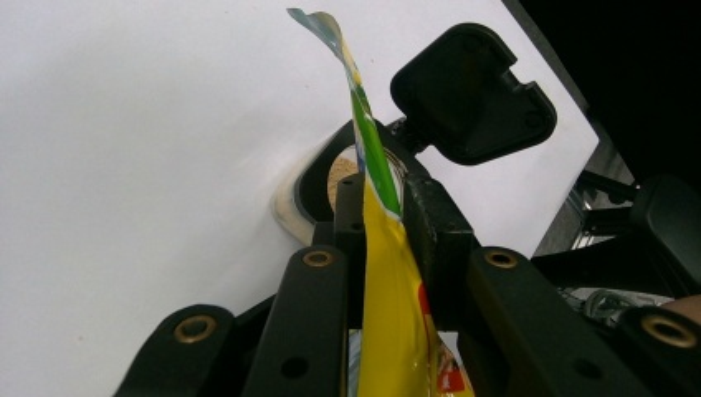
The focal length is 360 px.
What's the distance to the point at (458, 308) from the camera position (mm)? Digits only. 84
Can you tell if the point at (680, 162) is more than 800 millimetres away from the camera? Yep.
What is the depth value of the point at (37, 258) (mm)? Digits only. 210
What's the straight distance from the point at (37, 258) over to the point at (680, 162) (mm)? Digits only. 1591
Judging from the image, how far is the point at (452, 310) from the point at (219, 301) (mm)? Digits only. 205
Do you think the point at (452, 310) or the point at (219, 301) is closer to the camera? point at (452, 310)
